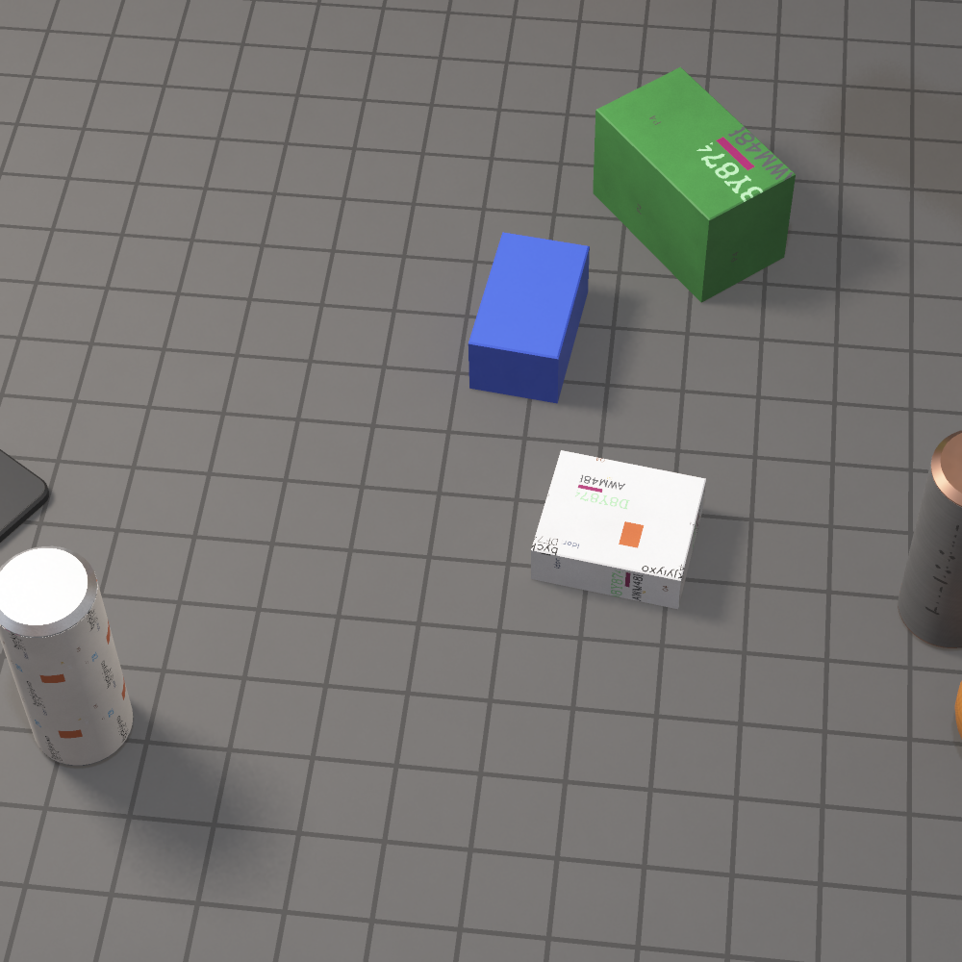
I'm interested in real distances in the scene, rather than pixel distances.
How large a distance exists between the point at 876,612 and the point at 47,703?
0.449 metres

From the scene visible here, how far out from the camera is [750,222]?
134.5cm

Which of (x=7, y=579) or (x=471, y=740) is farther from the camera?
(x=471, y=740)

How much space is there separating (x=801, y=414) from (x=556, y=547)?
188 millimetres

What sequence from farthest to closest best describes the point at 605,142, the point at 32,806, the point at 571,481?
the point at 605,142
the point at 571,481
the point at 32,806

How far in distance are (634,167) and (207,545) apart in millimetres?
346

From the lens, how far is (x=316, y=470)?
1.305 metres

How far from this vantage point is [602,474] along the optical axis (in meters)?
1.263

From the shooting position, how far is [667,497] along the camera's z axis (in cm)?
125.3

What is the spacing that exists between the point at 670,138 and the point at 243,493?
1.095ft

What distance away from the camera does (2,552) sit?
1.274 metres

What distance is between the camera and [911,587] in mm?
1205

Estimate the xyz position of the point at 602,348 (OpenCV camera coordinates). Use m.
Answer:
(0.073, -0.079, 1.356)

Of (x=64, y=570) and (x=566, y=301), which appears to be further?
(x=566, y=301)

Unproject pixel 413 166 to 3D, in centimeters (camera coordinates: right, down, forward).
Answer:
(-4.3, -20.1, 144.8)

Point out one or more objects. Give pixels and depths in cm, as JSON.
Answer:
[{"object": "block", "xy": [528, 317], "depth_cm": 131.5}]

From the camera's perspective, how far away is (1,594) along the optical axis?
1096 millimetres

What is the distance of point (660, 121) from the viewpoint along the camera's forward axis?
4.477 ft
